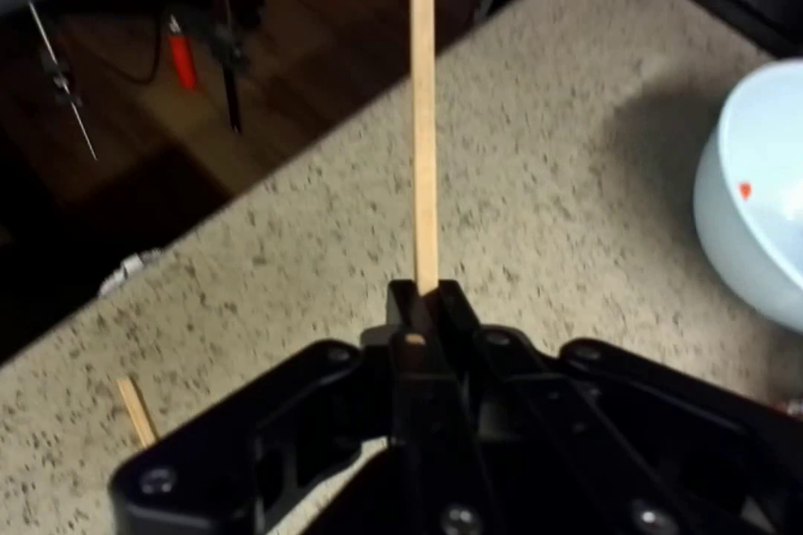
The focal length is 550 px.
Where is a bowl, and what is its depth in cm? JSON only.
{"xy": [732, 237], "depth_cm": 29.7}
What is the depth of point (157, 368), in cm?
29.9
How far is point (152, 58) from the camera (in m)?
1.471
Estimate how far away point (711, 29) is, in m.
0.457
